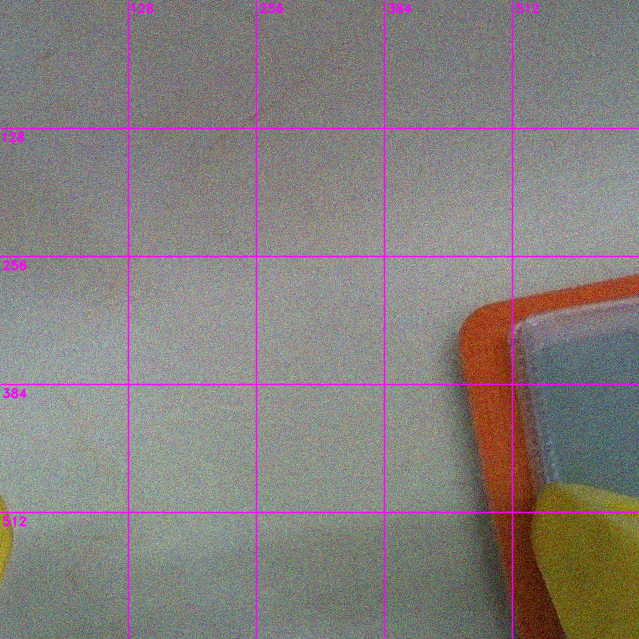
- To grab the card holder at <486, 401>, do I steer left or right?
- Right.
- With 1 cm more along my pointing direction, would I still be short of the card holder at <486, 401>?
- Yes.
